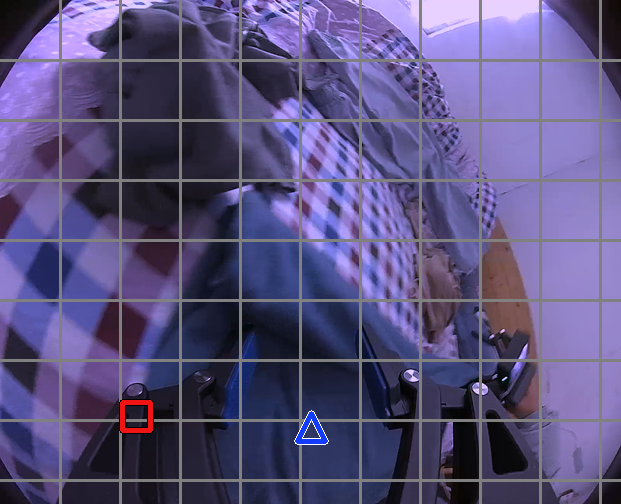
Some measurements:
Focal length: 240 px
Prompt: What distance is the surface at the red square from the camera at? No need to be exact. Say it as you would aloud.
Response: five centimetres

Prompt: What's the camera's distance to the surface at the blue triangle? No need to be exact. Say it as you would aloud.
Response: fifteen centimetres

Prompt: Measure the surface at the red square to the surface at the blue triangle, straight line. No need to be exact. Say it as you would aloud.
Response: thirteen centimetres

